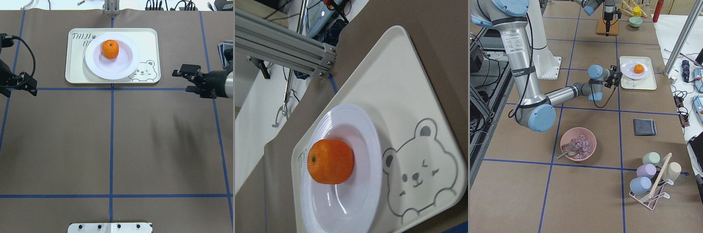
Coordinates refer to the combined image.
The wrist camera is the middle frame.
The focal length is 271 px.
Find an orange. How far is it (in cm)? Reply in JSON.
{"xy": [330, 160], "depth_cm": 39.7}
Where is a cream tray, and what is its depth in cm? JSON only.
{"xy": [403, 76], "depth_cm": 37.0}
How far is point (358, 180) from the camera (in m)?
0.411
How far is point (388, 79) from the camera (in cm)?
39.4
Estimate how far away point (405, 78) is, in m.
0.367
